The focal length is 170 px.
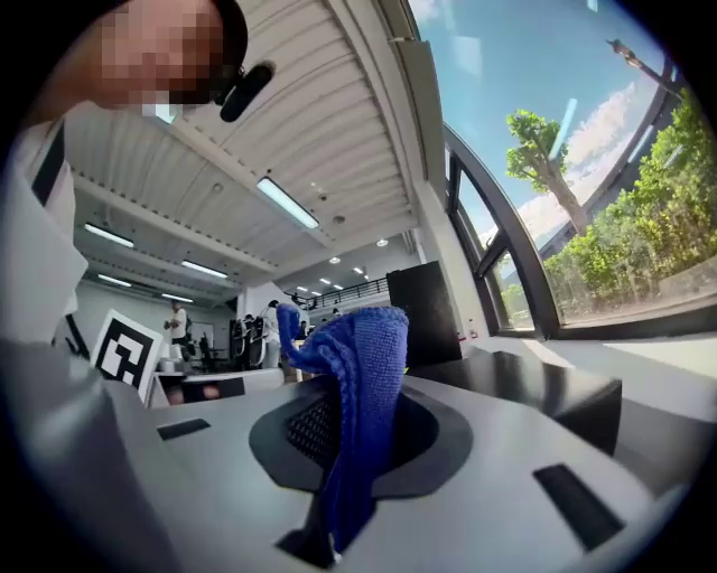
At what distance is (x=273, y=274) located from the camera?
179.94 inches

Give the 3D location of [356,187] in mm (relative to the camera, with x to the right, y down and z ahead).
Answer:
(-105, -1657, 2568)

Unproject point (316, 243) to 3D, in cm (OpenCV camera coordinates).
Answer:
(-110.9, -103.4, 386.5)

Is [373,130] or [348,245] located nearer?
[373,130]

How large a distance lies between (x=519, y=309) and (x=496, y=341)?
321 mm

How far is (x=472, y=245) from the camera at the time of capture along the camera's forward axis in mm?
1637

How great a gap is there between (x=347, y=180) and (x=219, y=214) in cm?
238.5

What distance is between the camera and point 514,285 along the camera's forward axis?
1.067m

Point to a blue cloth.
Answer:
[362, 402]

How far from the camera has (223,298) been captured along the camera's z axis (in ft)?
16.164

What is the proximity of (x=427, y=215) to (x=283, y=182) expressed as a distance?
2.159m

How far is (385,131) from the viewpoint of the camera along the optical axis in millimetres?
1707

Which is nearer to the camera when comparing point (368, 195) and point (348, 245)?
point (368, 195)

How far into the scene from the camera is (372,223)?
3.515m

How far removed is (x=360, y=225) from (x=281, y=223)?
162.4 cm

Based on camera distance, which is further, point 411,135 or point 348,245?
point 348,245

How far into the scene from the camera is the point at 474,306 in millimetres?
1566

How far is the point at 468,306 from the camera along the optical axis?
1.588 metres
